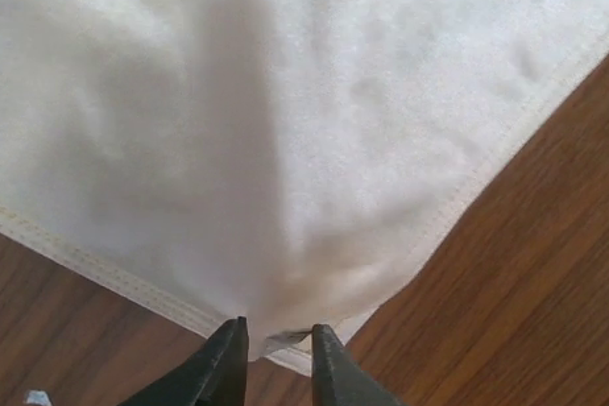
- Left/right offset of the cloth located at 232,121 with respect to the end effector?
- I'd say 1.3 cm left.
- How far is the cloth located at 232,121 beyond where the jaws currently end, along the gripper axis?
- About 4.4 cm, forward only.
